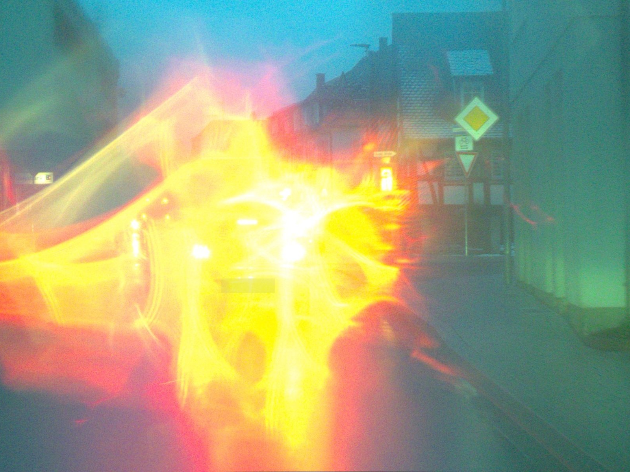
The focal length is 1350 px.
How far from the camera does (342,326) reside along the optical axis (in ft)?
57.9

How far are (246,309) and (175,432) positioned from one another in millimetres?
8717

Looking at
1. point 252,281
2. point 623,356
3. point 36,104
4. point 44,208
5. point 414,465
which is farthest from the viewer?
point 36,104

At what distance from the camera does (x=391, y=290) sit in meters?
24.3

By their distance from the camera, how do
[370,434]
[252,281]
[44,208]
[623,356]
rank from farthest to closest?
1. [44,208]
2. [252,281]
3. [623,356]
4. [370,434]

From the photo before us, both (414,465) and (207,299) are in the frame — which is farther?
(207,299)

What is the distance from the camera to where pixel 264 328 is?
17.6 m

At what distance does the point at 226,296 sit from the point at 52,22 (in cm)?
3870

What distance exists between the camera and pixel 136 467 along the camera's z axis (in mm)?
7809

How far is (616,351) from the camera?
43.9 ft

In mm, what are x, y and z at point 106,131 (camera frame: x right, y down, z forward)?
(-10763, -5338, 69824)

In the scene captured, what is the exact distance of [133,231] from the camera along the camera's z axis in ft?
209

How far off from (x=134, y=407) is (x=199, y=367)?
25.0 ft

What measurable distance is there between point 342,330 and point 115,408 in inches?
305

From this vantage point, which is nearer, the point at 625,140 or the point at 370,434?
the point at 370,434

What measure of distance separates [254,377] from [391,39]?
8.42m

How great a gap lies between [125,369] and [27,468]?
4605mm

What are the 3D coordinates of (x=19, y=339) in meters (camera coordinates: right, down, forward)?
(-11.88, 4.15, 54.44)

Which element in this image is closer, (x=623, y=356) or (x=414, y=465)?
(x=414, y=465)

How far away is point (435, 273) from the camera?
946 inches

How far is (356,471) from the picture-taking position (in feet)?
25.5

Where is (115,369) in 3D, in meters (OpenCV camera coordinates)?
(-1.85, 1.23, 12.55)

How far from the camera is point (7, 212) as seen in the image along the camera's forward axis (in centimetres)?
5403
